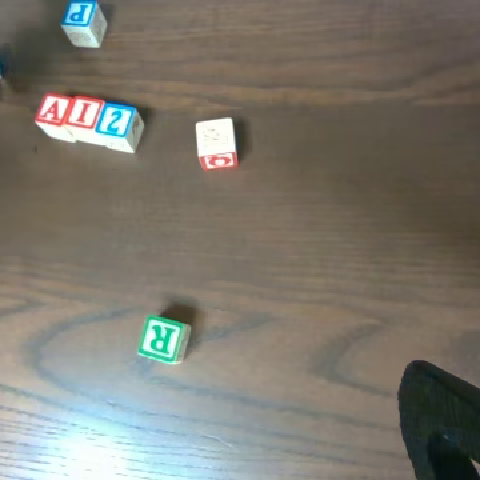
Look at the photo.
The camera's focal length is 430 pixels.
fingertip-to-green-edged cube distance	221 millimetres.
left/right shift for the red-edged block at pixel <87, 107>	85 millimetres left.
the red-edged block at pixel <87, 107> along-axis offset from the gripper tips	316 millimetres.
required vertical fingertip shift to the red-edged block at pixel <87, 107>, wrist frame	19 millimetres up.
